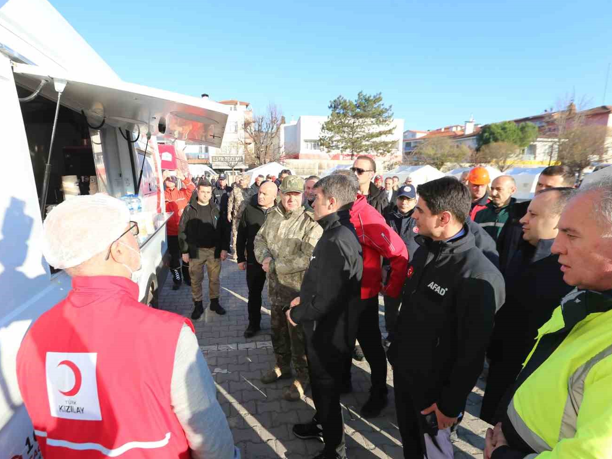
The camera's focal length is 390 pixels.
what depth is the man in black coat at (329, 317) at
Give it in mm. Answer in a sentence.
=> The man in black coat at (329, 317) has a depth from the camera of 2214 mm.
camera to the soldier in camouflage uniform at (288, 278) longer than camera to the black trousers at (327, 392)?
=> Yes.
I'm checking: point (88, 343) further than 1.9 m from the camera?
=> No.
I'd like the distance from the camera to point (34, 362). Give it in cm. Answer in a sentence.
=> The z-distance from the camera to point (34, 362) is 135 cm.
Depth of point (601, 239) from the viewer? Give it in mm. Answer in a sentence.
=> Point (601, 239) appears at a camera distance of 1235 mm.
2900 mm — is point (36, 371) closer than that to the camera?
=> Yes.
